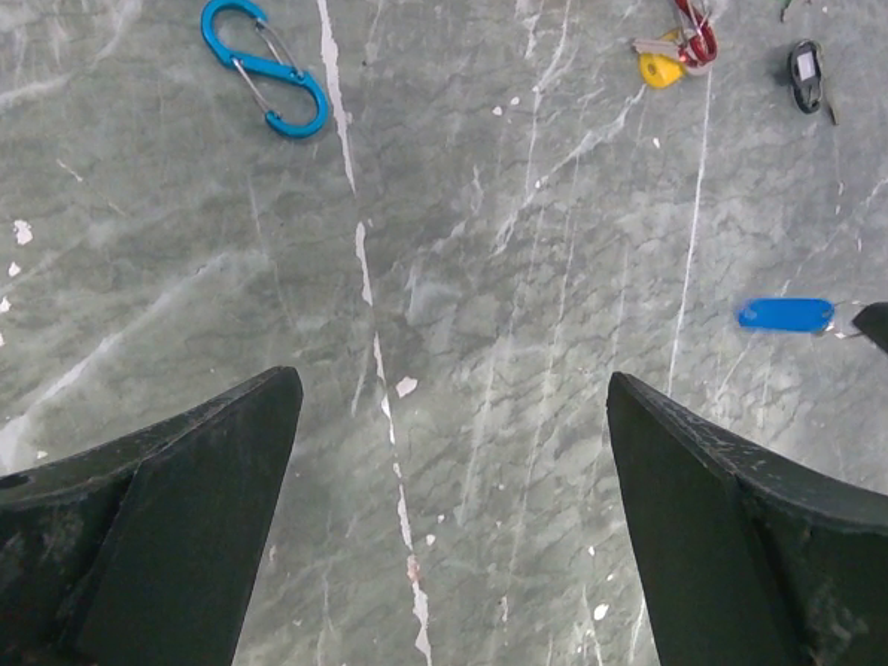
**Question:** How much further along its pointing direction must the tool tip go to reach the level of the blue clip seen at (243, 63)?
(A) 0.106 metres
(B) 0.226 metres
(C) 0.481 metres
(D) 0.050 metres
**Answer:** (A)

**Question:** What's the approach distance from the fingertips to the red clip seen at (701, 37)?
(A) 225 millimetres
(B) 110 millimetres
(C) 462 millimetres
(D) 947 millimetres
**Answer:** (A)

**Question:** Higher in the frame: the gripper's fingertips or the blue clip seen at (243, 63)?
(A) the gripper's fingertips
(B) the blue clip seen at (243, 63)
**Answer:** (B)

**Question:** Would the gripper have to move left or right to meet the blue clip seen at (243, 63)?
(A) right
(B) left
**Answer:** (B)

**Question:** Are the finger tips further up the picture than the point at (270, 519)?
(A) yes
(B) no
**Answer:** (A)

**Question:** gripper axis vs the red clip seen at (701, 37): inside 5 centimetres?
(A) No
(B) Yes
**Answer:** (A)

